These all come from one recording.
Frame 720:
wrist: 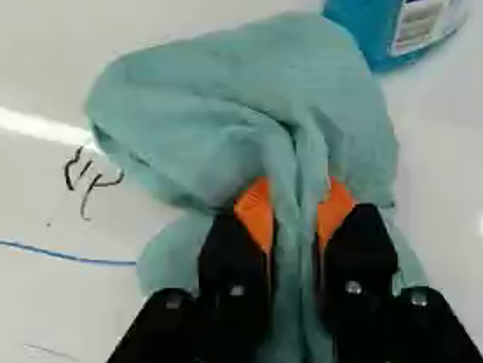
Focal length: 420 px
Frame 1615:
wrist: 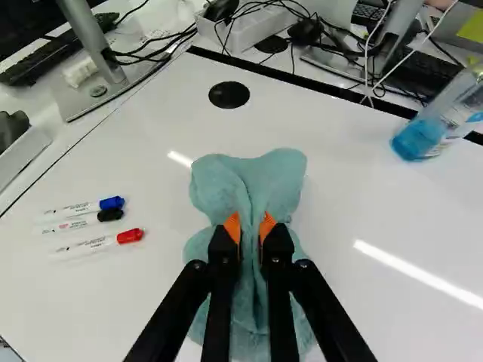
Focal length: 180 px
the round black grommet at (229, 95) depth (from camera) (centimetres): 39
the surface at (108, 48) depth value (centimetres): 41
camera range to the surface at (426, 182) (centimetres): 30
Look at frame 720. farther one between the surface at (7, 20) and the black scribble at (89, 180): surface at (7, 20)
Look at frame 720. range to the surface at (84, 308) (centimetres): 22
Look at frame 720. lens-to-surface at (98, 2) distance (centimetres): 29
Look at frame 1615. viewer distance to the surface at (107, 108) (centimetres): 44
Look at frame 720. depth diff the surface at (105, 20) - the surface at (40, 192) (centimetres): 4
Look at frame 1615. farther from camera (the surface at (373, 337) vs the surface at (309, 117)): surface at (309, 117)
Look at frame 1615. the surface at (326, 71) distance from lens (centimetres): 42
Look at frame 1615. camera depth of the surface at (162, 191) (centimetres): 29
